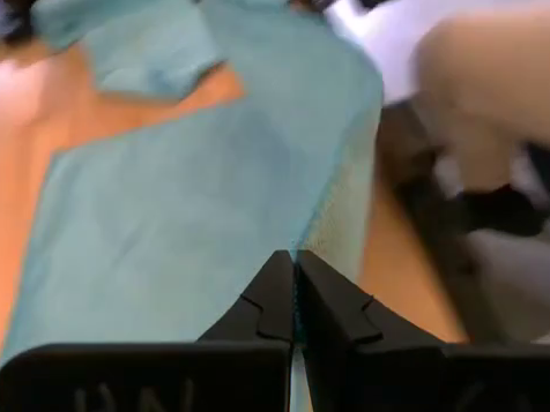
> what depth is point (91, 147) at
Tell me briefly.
The camera sees point (91, 147) at a depth of 38.6 centimetres.
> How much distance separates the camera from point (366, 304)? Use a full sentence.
In this image, the depth of point (366, 304) is roughly 7.4 centimetres.
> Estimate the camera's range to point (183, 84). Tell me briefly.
Point (183, 84) has a depth from the camera of 38.8 centimetres.
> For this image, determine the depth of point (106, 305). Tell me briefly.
The depth at point (106, 305) is 29.3 centimetres.
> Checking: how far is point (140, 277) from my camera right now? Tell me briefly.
Point (140, 277) has a depth from the camera of 29.7 centimetres.
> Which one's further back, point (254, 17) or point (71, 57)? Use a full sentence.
Between point (254, 17) and point (71, 57), the greater distance from the camera belongs to point (71, 57).
